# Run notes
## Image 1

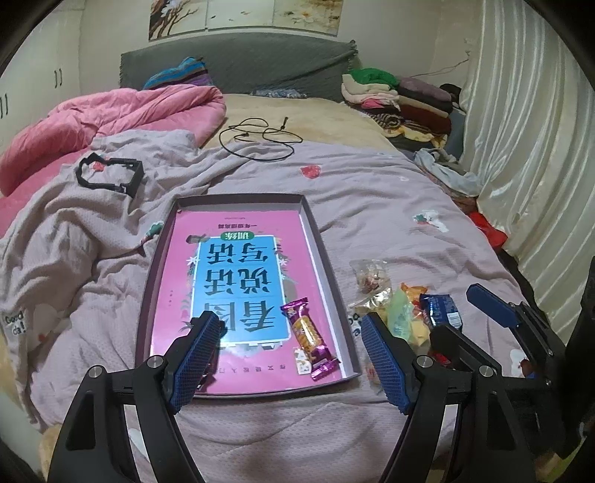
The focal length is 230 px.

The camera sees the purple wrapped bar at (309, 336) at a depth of 22.6 cm.
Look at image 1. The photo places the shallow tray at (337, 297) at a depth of 26.4 cm.
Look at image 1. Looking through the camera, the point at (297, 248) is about 33.9 cm away.
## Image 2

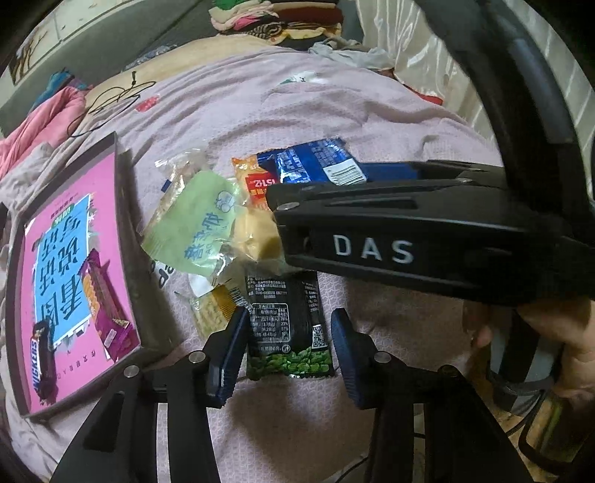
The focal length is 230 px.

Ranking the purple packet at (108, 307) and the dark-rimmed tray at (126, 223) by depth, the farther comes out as the dark-rimmed tray.
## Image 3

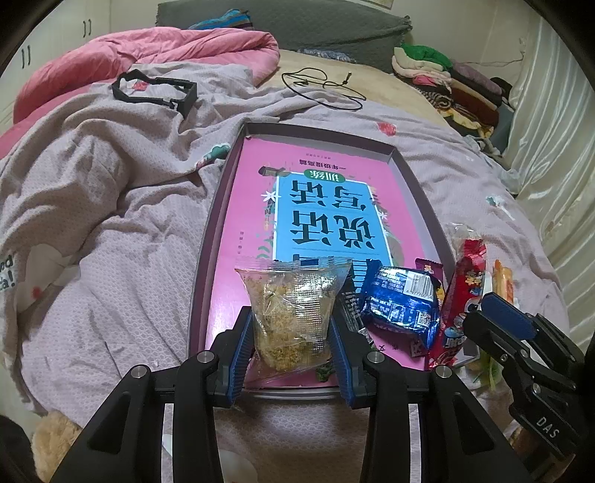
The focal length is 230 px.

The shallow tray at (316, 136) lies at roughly 29.2 cm from the camera.
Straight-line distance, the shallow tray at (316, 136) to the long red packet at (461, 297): 27.1 cm.
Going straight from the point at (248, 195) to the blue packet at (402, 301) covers 17.5 cm.
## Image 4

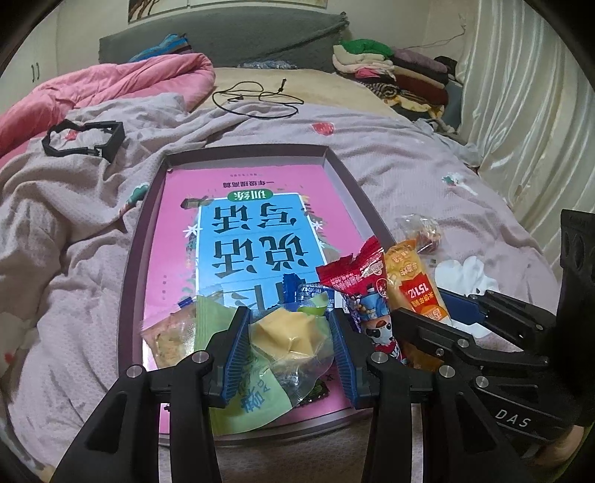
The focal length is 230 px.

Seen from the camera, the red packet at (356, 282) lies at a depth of 11.8 cm.
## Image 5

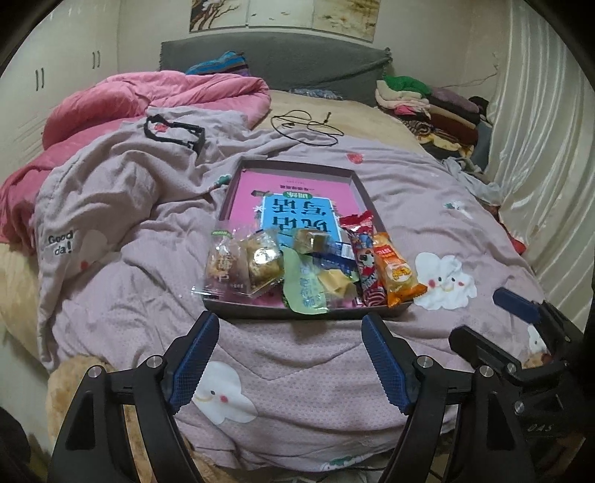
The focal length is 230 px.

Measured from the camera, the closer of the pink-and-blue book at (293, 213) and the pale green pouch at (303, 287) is the pale green pouch.
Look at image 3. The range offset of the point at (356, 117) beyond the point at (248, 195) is 19.1 cm.
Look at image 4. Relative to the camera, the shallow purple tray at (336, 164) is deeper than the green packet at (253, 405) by 19.3 cm.
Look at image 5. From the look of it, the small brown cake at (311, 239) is 24.0 cm from the camera.
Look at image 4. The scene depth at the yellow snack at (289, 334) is 9.4 cm.
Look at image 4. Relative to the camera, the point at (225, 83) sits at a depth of 77.0 cm.
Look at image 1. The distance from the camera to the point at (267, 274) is 30.1 cm.
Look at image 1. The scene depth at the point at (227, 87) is 151.8 cm.
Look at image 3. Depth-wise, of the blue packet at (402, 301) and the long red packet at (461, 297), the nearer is the long red packet.
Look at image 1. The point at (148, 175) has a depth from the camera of 38.0 cm.
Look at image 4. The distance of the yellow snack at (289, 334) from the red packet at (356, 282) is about 4.6 cm.
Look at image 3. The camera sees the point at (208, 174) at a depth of 22.0 cm.
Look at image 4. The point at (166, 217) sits 21.6 cm from the camera.
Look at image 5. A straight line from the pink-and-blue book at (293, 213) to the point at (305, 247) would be 12.2 cm long.
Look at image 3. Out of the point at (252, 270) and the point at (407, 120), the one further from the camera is the point at (407, 120).
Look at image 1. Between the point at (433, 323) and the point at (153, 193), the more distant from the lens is the point at (153, 193).
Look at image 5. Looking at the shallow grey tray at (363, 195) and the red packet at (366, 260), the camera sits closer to the red packet.
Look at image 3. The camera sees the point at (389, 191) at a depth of 27.2 cm.
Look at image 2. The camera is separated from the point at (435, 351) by 12.0 cm.
